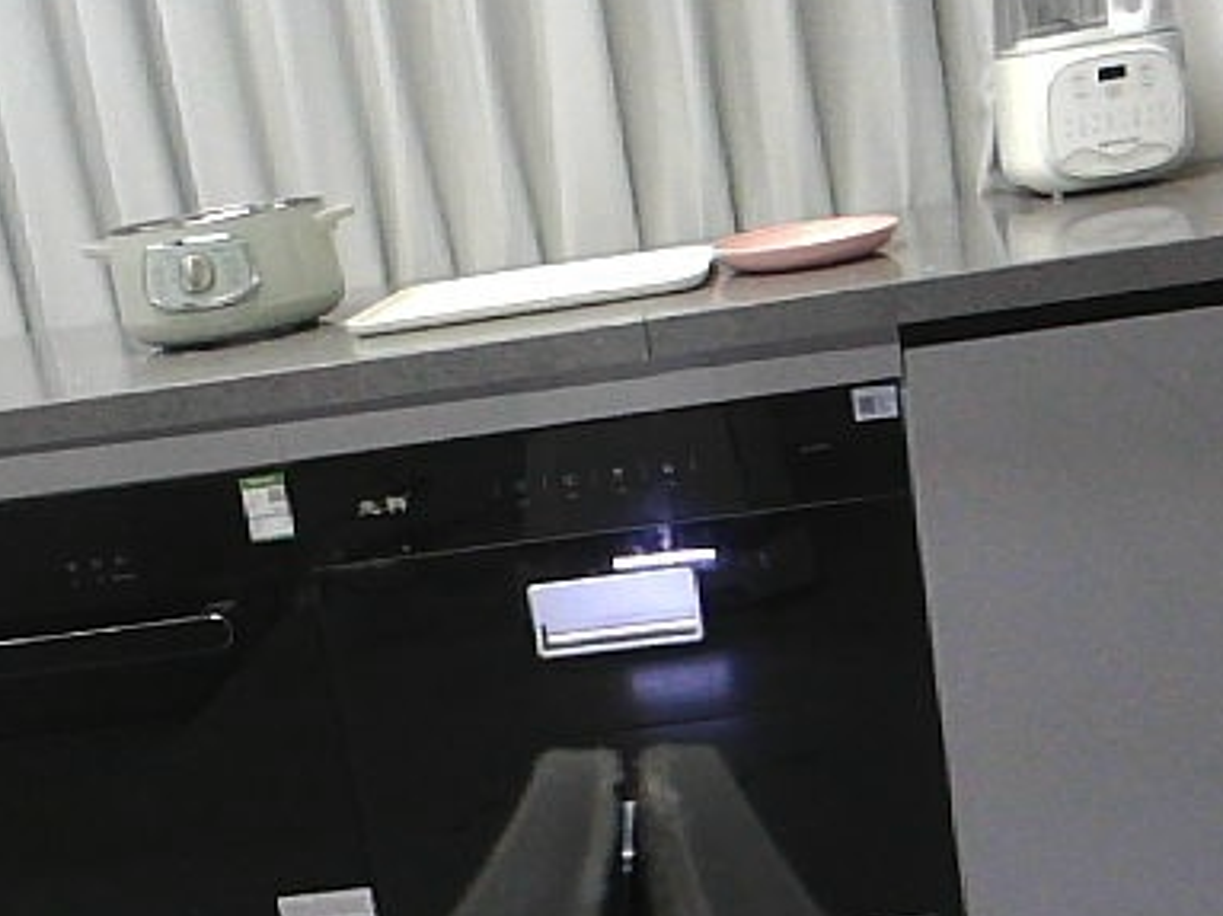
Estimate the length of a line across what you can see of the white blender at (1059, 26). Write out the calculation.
True size ≈ 21.2 cm
Endpoints: (996, 34), (1170, 12)
Size in the image = sqrt((1170 - 996)^2 + (34 - 12)^2) = 175 px
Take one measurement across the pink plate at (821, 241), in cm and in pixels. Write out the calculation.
True size ≈ 17.7 cm
Endpoints: (716, 256), (894, 232)
Size in the image = sqrt((894 - 716)^2 + (256 - 232)^2) = 180 px
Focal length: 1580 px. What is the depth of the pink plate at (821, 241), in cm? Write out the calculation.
Depth = focal length * true size / size in the image = 1580 * 17.7 / 180 = 155.4 cm
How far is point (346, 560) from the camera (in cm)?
152.1
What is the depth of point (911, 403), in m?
1.432
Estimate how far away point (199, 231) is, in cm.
163.7
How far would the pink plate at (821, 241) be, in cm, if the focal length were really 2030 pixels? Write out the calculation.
Depth = focal length * true size / size in the image = 2030 * 17.7 / 180 = 199.6 cm
